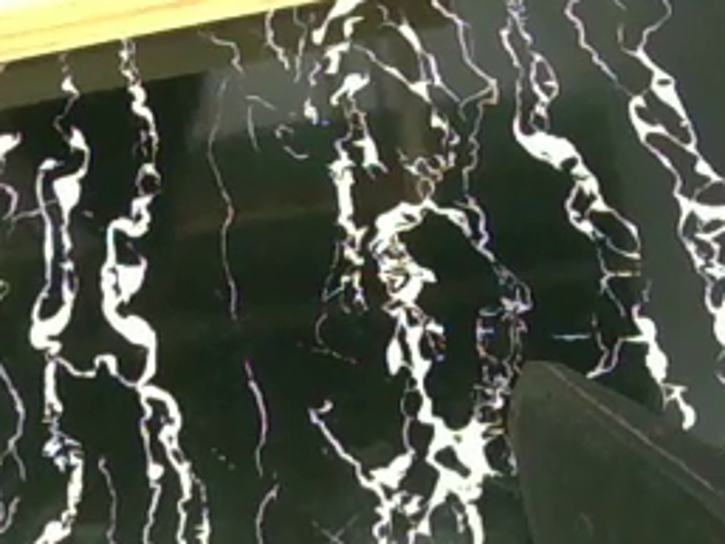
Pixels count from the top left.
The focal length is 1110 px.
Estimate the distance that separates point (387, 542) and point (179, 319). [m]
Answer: 0.146 m
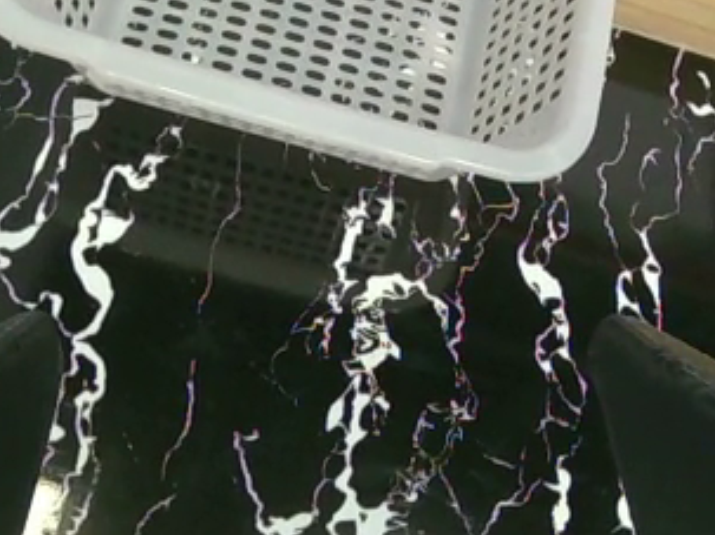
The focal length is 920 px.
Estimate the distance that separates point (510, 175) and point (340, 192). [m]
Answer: 0.120 m
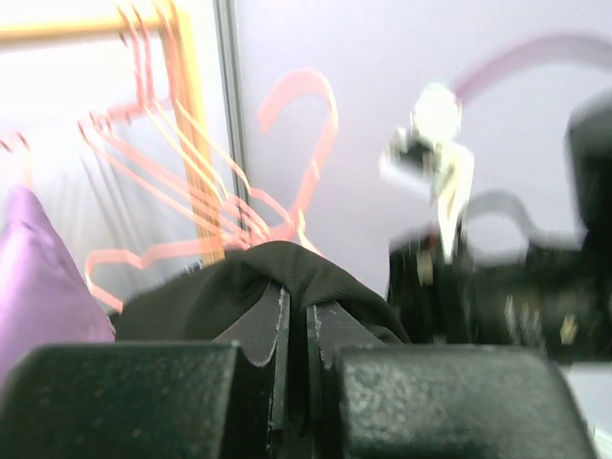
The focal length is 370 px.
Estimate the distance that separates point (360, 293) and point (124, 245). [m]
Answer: 0.752 m
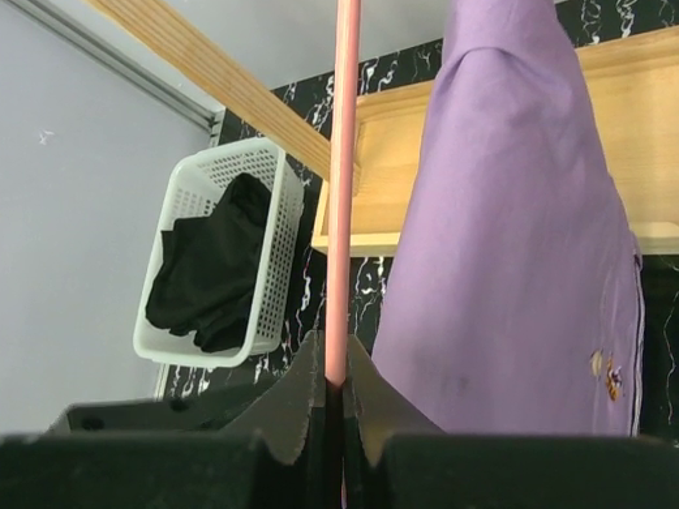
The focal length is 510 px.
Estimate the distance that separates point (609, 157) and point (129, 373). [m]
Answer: 0.859 m
